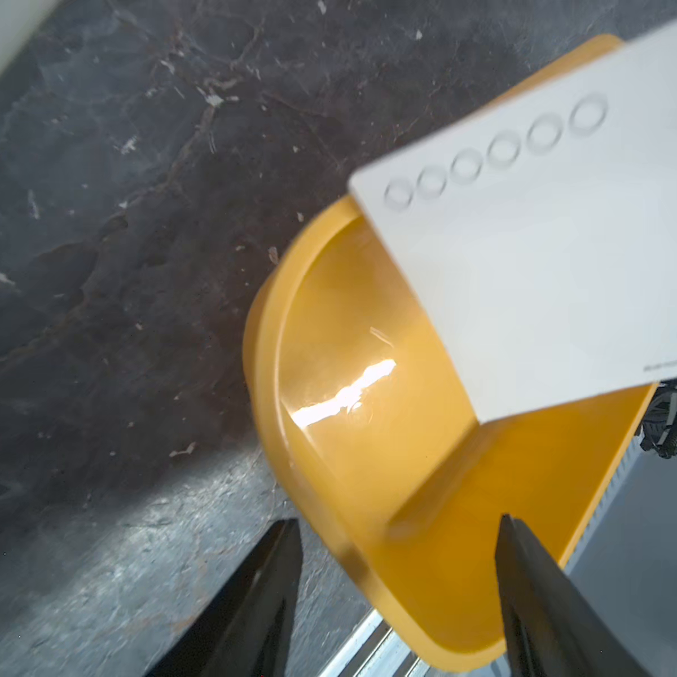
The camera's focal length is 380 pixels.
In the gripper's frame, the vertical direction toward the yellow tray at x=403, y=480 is down.
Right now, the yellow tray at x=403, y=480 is 3.7 inches from the gripper tips.
